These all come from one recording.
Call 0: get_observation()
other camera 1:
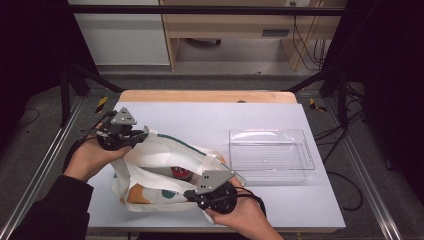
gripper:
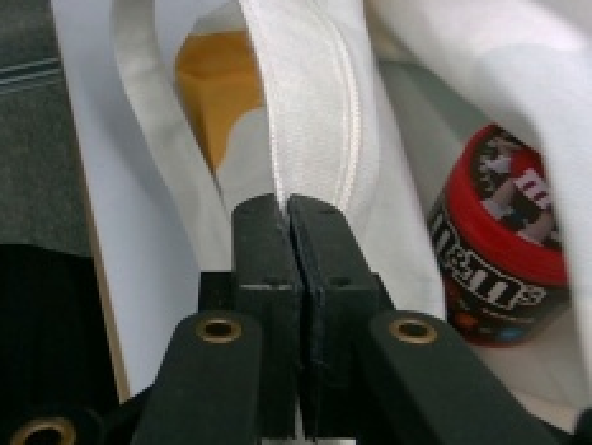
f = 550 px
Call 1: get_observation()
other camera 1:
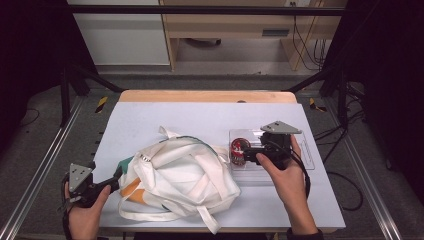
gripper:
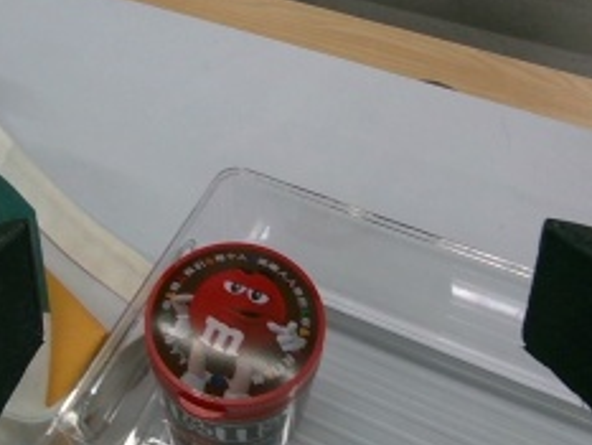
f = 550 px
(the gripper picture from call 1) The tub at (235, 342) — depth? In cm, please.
18.8 centimetres

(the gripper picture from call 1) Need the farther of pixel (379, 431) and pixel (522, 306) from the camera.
pixel (522, 306)

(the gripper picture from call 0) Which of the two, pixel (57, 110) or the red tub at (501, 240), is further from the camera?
pixel (57, 110)

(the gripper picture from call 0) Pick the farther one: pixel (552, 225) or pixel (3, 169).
pixel (3, 169)

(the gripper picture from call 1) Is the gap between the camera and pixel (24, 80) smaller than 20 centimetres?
no

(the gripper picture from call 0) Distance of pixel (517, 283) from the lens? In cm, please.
20.4 centimetres

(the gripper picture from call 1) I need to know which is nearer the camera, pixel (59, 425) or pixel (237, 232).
pixel (59, 425)

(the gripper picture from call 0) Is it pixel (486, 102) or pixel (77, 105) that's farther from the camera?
pixel (77, 105)

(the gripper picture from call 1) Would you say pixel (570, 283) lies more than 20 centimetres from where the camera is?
no

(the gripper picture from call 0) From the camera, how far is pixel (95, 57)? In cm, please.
32.6 centimetres

